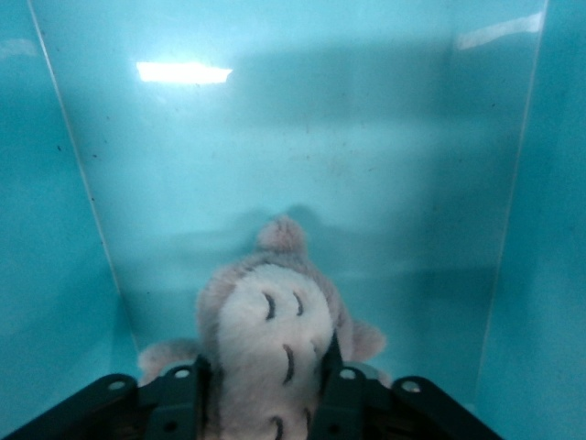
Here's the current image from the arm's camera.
Is the gripper located left or right of the blue container located at (x=412, y=128) in the camera view?
Options: left | right
left
The small grey-and-white plush toy located at (x=271, y=312) is the target. Which way does the blue container located at (x=412, y=128) have to move in the image to reach it, right or left?
Options: right | left
left
Which way does the small grey-and-white plush toy located at (x=271, y=312) have to go in the picture to reach the blue container located at (x=412, y=128)? Up or down?
Options: up | down
up
